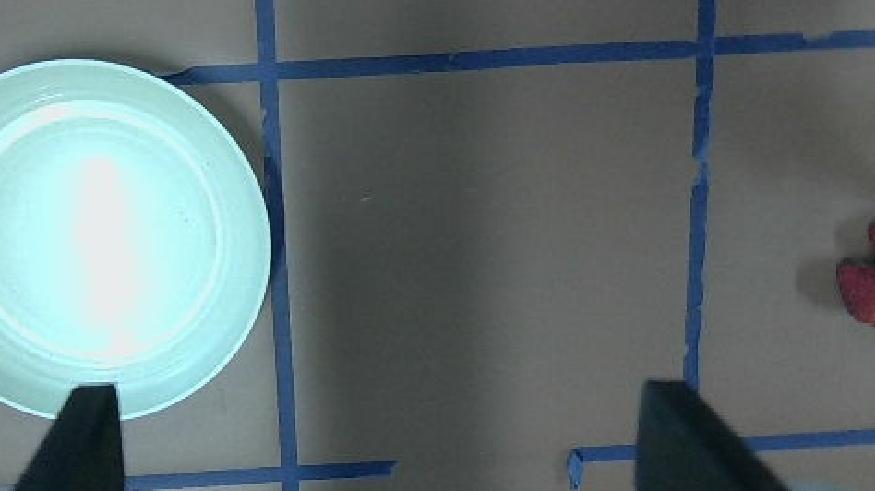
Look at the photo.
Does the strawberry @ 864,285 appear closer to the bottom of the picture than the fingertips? No.
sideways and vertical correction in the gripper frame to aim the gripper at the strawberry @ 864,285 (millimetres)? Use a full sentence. The in-plane displacement from the gripper axis to the strawberry @ 864,285 amounts to 288 millimetres right and 76 millimetres down.
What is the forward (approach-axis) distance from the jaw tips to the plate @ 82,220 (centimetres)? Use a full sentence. The plate @ 82,220 lies ahead of the gripper tips, along the gripper axis, by 31.0 centimetres.
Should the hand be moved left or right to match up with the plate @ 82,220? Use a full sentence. Measured against the claw, the plate @ 82,220 lies left.
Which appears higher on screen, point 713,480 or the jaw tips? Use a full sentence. In the frame, the jaw tips appear higher than point 713,480.
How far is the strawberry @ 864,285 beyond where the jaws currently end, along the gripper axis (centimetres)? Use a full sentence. The along-axis distance from the fingertips to the strawberry @ 864,285 works out to 31.9 centimetres.
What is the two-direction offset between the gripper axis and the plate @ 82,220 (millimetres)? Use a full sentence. In the gripper frame, pointing the fingers straight at the plate @ 82,220 calls for a shift of 147 millimetres left and 39 millimetres down.
